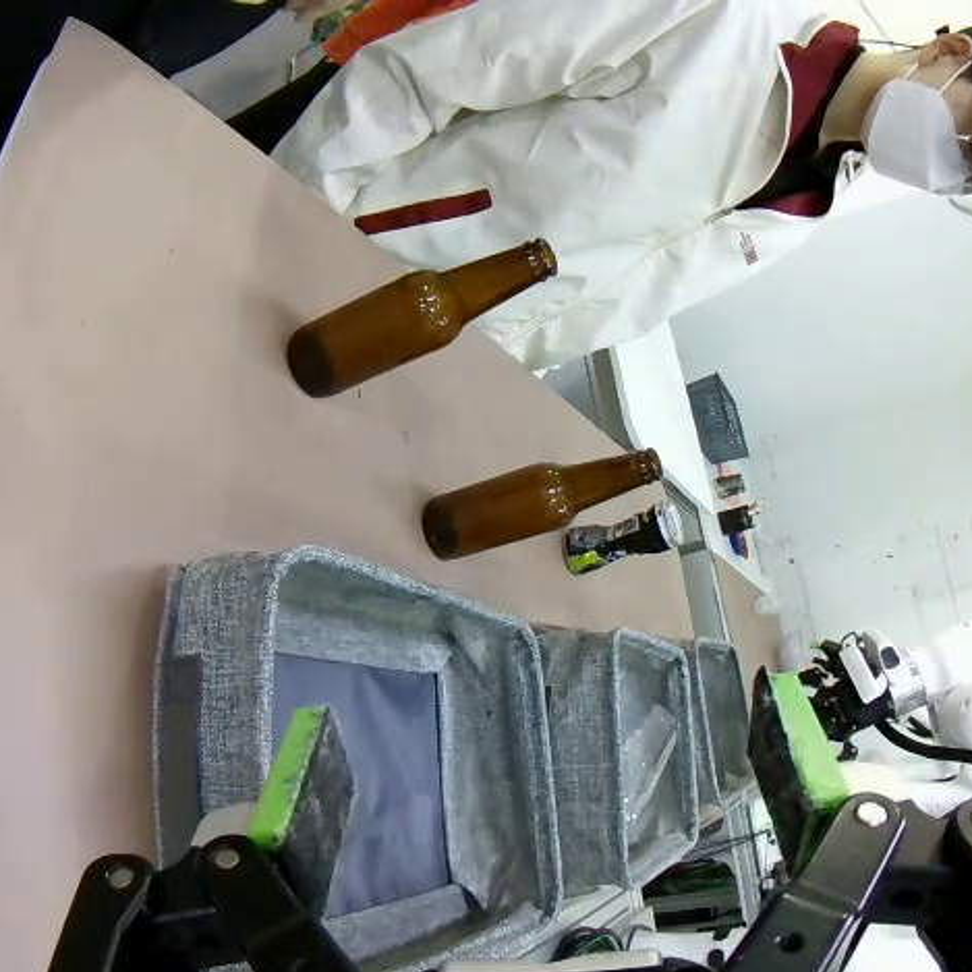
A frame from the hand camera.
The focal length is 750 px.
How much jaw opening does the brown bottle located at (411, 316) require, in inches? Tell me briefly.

Close to 2.0 in.

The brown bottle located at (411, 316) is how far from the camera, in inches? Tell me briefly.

17.8 in or so.

